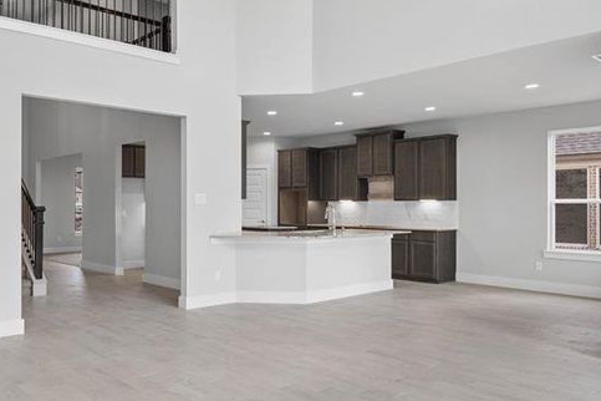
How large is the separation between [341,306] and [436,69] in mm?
2835

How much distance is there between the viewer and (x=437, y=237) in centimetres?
891

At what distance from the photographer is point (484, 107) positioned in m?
8.12

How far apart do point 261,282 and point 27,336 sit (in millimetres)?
2829

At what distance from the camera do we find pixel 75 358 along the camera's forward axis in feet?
13.5

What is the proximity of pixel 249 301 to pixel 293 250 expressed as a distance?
2.67ft

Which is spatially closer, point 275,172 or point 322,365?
point 322,365

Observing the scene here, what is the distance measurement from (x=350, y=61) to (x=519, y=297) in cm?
395

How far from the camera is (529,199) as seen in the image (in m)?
8.42

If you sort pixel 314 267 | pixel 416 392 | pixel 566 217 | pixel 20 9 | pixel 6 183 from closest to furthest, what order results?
pixel 416 392
pixel 6 183
pixel 314 267
pixel 566 217
pixel 20 9

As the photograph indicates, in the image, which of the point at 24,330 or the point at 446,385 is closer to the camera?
the point at 446,385

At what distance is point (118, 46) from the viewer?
218 inches

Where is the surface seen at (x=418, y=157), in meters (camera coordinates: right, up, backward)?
(1.89, 0.71, -9.34)

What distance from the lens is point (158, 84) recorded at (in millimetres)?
5910

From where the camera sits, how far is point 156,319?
558cm

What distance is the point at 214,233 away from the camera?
650cm

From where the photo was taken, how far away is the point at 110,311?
5869 millimetres

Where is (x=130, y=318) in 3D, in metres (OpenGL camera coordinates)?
(-1.81, -1.24, -5.61)

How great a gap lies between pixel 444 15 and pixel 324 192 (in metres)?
5.53

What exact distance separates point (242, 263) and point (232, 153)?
1358 mm

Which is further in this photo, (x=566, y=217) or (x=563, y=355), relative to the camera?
(x=566, y=217)

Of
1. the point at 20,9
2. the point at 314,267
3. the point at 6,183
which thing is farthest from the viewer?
the point at 20,9

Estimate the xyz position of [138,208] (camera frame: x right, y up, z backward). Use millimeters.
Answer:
(-3230, -160, -10503)
